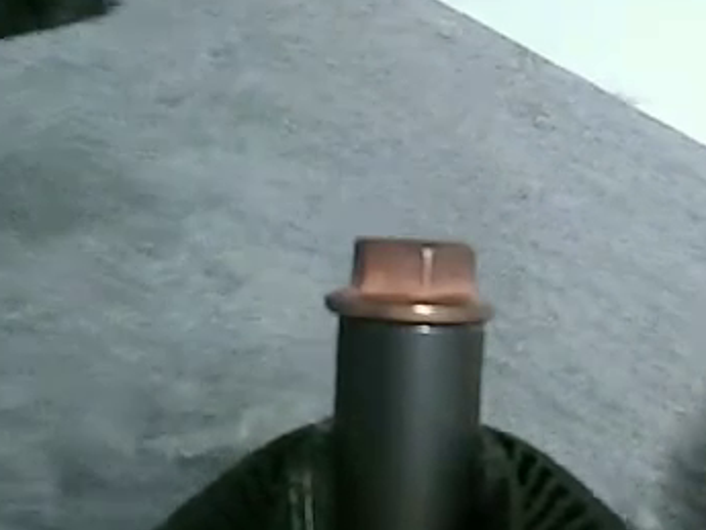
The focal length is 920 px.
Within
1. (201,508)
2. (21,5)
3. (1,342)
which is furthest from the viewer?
(1,342)

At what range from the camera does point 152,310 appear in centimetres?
28.6

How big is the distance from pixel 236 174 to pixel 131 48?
94 mm

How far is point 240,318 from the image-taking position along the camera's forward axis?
0.953ft

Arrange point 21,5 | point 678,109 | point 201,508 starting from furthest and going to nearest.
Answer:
1. point 678,109
2. point 21,5
3. point 201,508

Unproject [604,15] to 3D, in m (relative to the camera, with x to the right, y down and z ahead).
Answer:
(0.129, -0.128, 0.463)

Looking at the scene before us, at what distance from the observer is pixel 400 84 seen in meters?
0.43

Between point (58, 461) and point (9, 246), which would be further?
point (9, 246)

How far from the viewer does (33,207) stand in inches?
12.25

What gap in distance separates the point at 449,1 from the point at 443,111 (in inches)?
4.85

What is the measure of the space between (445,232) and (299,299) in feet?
0.24

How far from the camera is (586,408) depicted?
291mm

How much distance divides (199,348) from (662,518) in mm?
144

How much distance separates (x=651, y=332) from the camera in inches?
12.89

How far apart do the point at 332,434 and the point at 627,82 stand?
393 millimetres

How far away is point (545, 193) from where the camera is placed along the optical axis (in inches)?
15.17

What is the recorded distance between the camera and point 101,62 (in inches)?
15.31

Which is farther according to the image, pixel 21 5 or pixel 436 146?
pixel 436 146

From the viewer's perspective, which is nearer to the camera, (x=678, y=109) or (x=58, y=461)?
(x=58, y=461)

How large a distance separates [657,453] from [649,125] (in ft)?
0.74

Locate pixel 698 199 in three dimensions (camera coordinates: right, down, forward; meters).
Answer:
(0.158, -0.030, 0.409)

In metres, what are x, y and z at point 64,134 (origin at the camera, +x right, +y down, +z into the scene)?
(-0.102, -0.047, 0.345)

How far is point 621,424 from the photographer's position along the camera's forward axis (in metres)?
0.29
